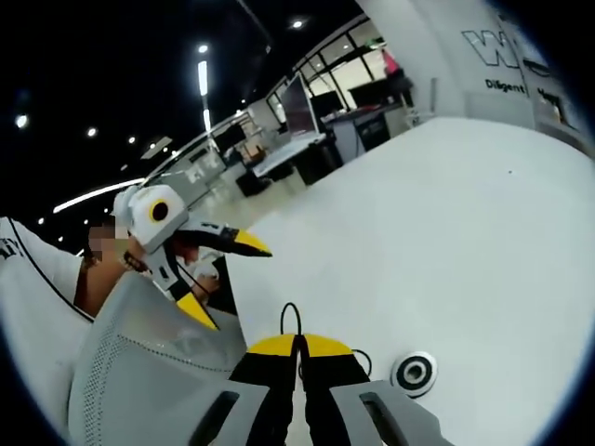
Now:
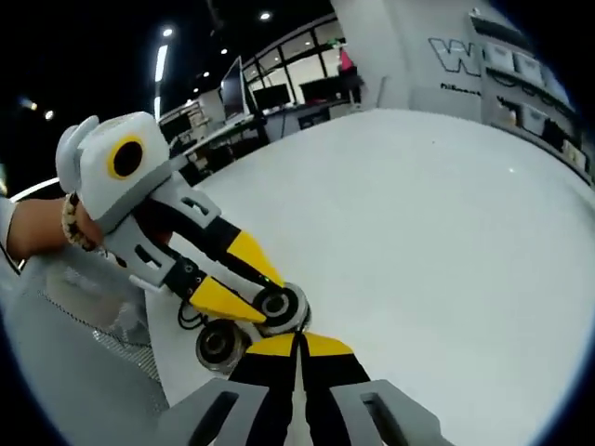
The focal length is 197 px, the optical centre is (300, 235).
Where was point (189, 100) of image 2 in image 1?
[238, 111]
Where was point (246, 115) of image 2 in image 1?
[318, 134]
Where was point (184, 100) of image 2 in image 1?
[233, 111]
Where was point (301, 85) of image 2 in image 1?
[350, 90]
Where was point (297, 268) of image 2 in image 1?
[420, 332]
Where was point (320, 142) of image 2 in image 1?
[402, 167]
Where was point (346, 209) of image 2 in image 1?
[453, 265]
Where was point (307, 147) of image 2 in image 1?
[390, 173]
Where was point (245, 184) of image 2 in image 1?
[339, 219]
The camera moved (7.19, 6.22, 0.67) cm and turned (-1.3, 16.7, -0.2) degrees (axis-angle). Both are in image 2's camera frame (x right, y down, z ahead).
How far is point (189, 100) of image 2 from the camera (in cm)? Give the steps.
In image 1: (238, 111)
Lens distortion: too large to triangulate
Depth ≈ 368.3 cm
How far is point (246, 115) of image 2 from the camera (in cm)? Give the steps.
In image 1: (318, 134)
Lens distortion: too large to triangulate
Depth ≈ 54.8 cm
